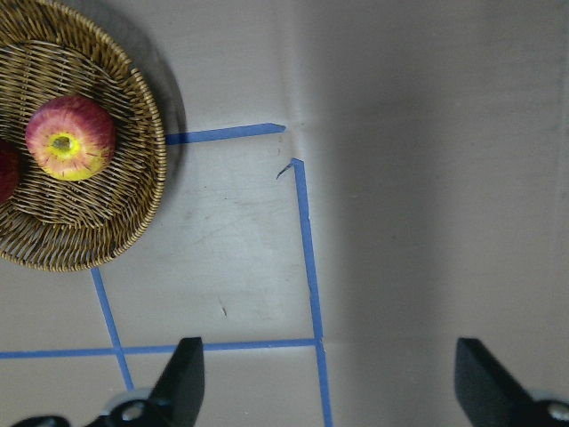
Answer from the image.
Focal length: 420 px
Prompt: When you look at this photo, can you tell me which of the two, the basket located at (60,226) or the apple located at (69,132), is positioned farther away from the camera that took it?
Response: basket

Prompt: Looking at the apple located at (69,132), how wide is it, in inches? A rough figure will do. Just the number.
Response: 3

